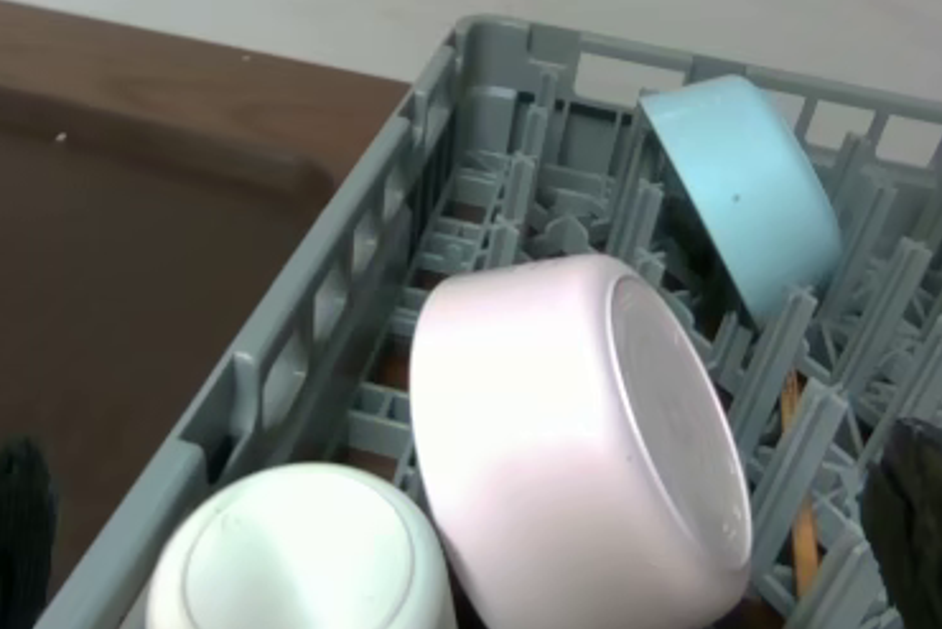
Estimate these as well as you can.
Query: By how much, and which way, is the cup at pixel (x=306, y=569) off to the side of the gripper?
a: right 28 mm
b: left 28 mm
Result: b: left 28 mm
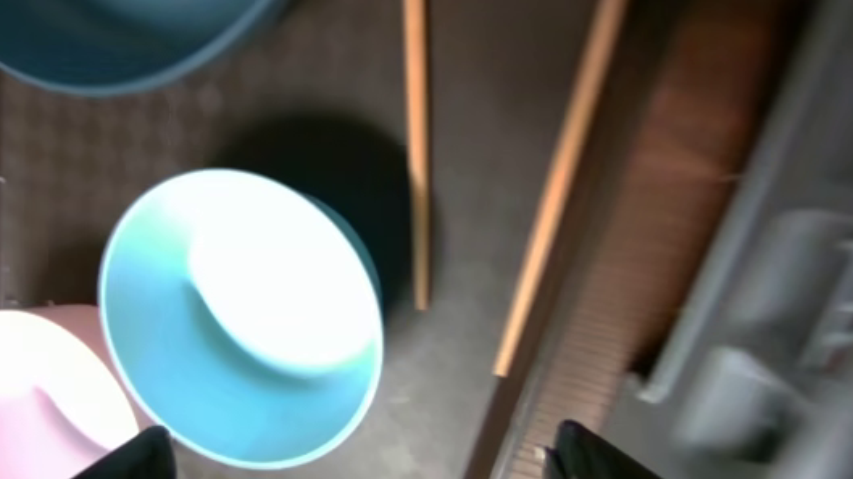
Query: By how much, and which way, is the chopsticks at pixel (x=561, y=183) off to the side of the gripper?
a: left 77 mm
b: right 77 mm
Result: b: right 77 mm
